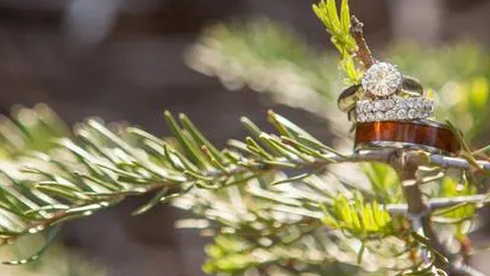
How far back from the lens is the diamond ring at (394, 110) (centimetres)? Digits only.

21.0

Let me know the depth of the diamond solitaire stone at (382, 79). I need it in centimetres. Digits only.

20.8

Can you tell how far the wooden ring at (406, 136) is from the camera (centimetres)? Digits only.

20.9

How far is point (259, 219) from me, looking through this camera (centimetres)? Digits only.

23.1

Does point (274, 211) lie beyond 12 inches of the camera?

nope

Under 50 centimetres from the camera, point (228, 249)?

yep

